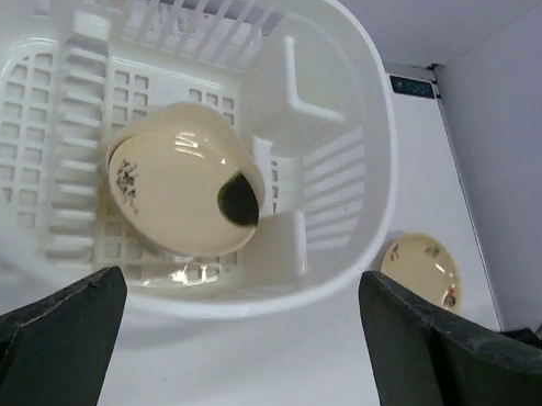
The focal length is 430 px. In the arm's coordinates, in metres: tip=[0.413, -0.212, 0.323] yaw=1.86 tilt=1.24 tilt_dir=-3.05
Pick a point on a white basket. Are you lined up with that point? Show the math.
White basket: at (33, 66)
Where the gripper would land if lowered vertically: (86, 332)
Error right in the picture ≈ -0.085 m
Error up in the picture ≈ 0.260 m
Picture right, in the arm's axes = (cos(yaw), sin(yaw)) = (cos(1.86), sin(1.86)) = (-0.285, 0.958)
Picture up, in the arm's axes = (-sin(yaw), cos(yaw)) = (-0.958, -0.285)
Move = error right · picture right + error up · picture up = -0.085 · (-0.285, 0.958) + 0.260 · (-0.958, -0.285) = (-0.225, -0.156) m
New position = tip + move = (0.413, -0.212) + (-0.225, -0.156) = (0.188, -0.368) m
Distance to move = √((-0.225)² + (-0.156)²) = 0.274 m
Lined up (within 0.02 m)? 0.274 ≥ 0.02, so no
